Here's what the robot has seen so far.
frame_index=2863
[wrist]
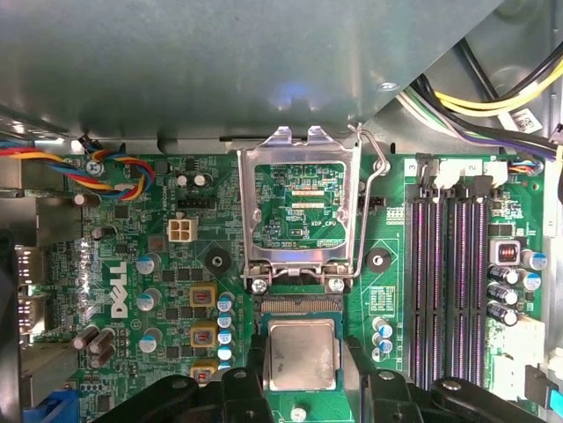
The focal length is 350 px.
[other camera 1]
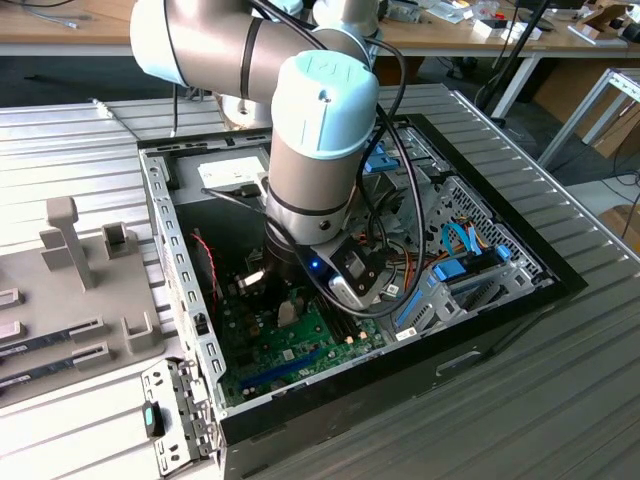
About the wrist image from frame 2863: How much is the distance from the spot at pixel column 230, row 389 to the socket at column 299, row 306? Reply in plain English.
Somewhere around 6.7 centimeters.
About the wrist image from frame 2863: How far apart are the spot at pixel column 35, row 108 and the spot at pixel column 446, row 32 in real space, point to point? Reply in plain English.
Best guess: 12.2 centimeters.
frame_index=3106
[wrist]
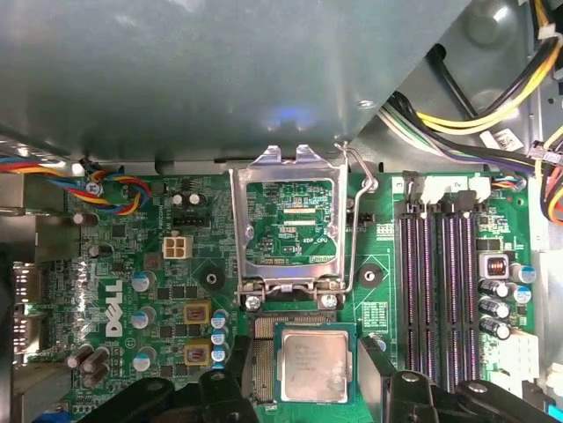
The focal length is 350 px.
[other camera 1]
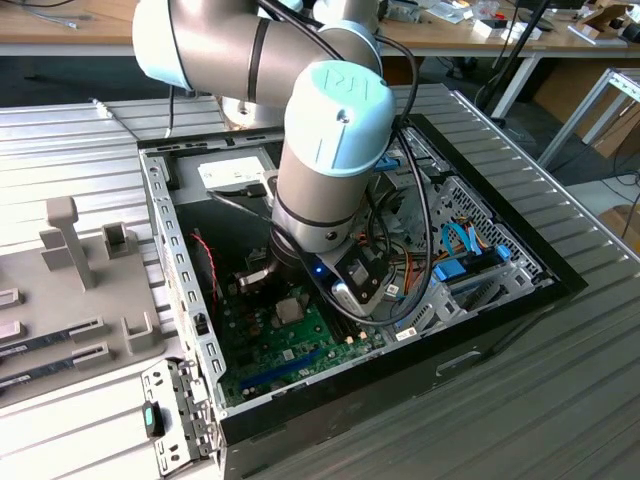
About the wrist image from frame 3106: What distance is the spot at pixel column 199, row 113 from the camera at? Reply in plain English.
10.4 centimeters or so.
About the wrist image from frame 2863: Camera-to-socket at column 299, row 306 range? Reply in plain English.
15.9 centimeters or so.
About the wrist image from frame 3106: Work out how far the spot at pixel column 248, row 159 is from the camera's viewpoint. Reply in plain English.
17.2 centimeters or so.
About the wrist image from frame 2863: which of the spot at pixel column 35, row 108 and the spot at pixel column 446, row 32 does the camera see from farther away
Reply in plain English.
The spot at pixel column 35, row 108 is more distant.
